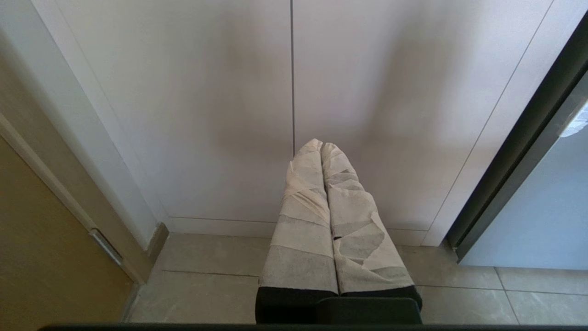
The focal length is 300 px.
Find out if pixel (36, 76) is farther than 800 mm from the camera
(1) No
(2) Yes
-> 1
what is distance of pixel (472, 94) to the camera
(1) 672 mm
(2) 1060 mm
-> 1
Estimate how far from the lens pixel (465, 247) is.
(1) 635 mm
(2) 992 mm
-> 2
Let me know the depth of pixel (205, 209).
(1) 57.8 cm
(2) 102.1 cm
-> 2
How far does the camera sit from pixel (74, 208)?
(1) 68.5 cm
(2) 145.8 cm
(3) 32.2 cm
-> 1
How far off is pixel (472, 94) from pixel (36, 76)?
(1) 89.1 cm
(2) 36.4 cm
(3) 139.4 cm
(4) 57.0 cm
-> 1
